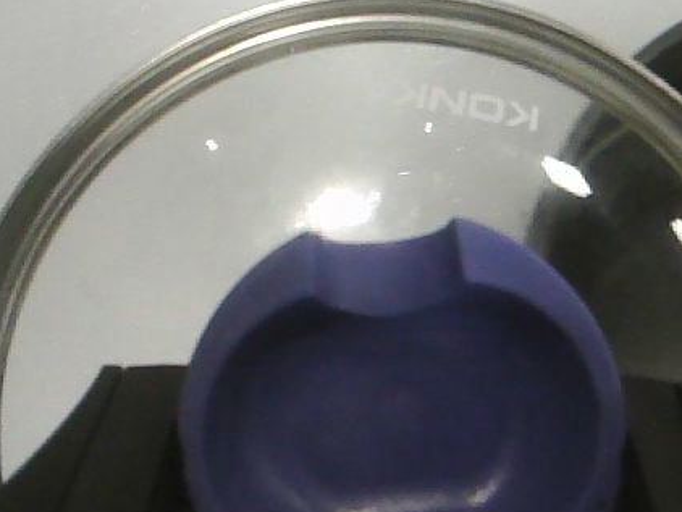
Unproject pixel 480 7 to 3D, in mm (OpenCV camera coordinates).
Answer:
(28, -50, 156)

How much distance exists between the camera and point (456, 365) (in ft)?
0.303

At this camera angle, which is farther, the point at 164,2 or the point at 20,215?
the point at 164,2

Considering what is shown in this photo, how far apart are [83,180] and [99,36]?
0.575ft

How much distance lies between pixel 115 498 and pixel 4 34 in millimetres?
283

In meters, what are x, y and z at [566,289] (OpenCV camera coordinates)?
(0.025, 0.004, 0.087)

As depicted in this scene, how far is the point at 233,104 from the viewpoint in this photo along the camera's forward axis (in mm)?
192

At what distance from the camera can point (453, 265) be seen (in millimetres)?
88

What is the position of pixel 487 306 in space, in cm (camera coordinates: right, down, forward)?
(1.6, 0.6, 8.7)

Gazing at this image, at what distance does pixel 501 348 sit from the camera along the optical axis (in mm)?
90

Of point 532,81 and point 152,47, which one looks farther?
point 152,47

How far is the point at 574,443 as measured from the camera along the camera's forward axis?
0.291 ft

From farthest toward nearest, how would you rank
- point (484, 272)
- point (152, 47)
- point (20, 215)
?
point (152, 47), point (20, 215), point (484, 272)

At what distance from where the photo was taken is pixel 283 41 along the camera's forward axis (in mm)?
161

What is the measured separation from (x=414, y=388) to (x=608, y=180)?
9.8 cm

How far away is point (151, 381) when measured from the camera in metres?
0.101

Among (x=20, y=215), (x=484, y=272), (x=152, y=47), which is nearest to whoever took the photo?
(x=484, y=272)

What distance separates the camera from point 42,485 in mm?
84

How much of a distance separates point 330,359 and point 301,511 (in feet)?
0.058

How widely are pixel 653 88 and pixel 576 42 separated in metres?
0.018

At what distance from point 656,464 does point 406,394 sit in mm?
30

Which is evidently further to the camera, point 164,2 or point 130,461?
point 164,2

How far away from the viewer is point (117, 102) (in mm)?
159
